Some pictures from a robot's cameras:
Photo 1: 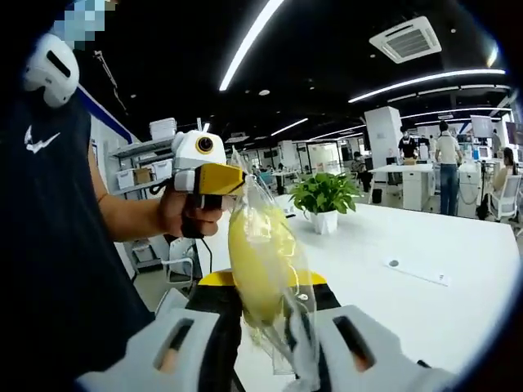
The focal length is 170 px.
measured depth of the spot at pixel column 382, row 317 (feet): 0.9
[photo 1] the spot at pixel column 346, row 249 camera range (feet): 2.2
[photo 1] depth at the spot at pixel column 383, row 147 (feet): 14.4
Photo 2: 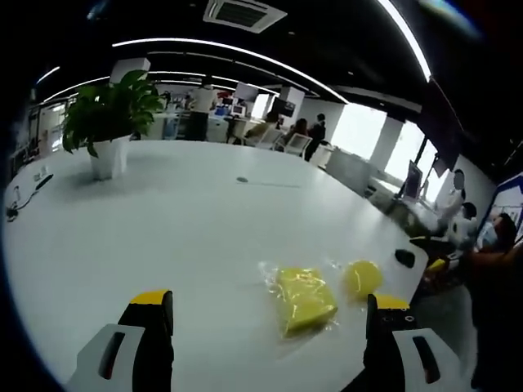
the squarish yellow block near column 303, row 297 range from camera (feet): 0.7
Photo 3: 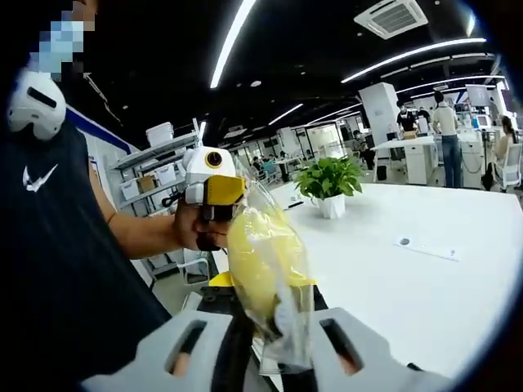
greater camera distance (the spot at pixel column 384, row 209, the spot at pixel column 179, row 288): spot at pixel column 179, row 288
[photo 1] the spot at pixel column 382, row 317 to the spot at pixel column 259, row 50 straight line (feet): 9.5
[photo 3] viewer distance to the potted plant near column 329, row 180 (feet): 2.6
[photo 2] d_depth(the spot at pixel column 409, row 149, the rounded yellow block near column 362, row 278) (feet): 9.8
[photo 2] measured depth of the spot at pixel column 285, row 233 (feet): 1.3
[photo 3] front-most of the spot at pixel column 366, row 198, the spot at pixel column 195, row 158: spot at pixel column 195, row 158
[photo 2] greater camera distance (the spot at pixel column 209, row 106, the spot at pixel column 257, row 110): spot at pixel column 257, row 110
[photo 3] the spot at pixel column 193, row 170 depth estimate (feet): 0.8
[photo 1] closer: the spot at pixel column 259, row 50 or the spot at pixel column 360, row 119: spot at pixel column 259, row 50
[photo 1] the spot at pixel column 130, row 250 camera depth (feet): 6.2
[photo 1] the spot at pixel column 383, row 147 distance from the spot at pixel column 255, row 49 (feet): 15.6
